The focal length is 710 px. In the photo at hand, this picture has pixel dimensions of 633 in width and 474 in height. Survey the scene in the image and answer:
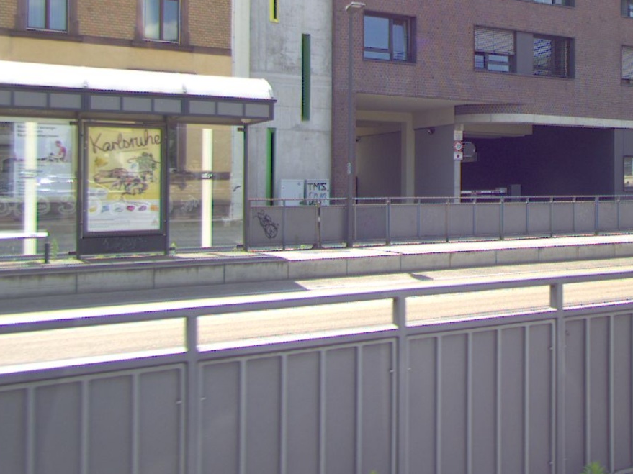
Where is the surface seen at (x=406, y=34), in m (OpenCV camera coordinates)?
(3.26, -7.16, 25.50)

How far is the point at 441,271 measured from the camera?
12.1 m

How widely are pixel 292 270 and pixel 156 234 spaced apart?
2834 mm

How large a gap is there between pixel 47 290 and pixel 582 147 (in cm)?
2564

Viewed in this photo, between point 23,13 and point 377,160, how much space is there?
59.3 ft

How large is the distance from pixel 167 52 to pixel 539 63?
47.4 feet

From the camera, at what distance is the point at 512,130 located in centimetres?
3489

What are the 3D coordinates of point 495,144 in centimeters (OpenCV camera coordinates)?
(962, -479, 3731)

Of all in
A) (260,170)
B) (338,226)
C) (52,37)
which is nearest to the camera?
(338,226)

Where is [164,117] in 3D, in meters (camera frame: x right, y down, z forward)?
(-2.56, -2.01, 12.91)

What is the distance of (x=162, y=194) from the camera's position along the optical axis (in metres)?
13.2

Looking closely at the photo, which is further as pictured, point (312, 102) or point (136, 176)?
point (312, 102)

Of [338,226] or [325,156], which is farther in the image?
[325,156]

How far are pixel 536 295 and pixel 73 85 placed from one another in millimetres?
7264

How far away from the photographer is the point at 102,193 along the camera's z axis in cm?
1294

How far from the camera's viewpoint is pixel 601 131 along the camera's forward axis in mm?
29175

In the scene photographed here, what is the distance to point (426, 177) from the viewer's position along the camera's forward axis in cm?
3084

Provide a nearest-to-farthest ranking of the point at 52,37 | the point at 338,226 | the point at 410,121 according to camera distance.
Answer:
the point at 338,226, the point at 52,37, the point at 410,121

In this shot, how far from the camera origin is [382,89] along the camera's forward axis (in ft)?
81.6

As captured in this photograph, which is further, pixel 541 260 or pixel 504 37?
pixel 504 37

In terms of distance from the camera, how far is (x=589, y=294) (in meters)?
9.28

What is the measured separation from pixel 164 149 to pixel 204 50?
34.9ft

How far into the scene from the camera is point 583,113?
27960 millimetres
